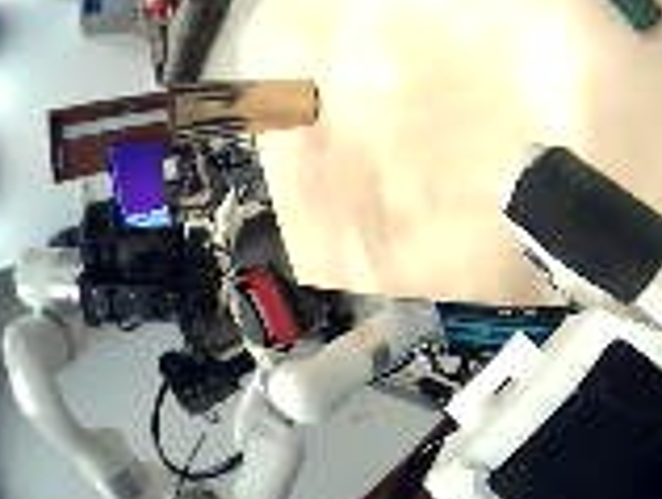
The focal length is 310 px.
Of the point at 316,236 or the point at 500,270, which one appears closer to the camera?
the point at 500,270

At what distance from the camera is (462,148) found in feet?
1.26

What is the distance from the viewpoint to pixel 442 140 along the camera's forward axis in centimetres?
40.8

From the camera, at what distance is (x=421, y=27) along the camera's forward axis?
1.192ft

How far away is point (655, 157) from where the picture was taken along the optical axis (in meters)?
0.19

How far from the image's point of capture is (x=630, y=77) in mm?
185

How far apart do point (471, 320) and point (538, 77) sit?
42.9 centimetres

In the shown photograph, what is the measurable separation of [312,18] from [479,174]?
474 mm

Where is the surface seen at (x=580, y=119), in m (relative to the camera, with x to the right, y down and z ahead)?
(0.257, -0.131, 0.246)

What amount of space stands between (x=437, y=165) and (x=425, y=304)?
0.952 ft

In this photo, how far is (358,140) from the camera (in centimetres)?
55.3

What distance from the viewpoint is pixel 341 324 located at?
2498mm

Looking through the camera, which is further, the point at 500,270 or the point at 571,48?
the point at 500,270

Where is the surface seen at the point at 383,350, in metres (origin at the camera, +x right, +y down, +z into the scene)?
(0.086, 0.181, 0.565)

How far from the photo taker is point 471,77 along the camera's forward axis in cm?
33.4

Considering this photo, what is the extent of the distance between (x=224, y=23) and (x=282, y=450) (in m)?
3.39

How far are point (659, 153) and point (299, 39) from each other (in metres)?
0.68

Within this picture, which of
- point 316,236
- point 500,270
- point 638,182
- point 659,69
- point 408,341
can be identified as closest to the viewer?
point 659,69

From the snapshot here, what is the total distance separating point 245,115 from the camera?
0.55 m

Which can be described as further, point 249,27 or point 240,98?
point 249,27

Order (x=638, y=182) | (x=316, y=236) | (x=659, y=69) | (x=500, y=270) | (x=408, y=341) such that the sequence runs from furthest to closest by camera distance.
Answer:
1. (x=316, y=236)
2. (x=408, y=341)
3. (x=500, y=270)
4. (x=638, y=182)
5. (x=659, y=69)

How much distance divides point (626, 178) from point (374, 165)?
39.3cm

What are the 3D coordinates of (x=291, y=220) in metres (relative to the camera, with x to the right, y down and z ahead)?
(-0.109, -0.077, 0.882)
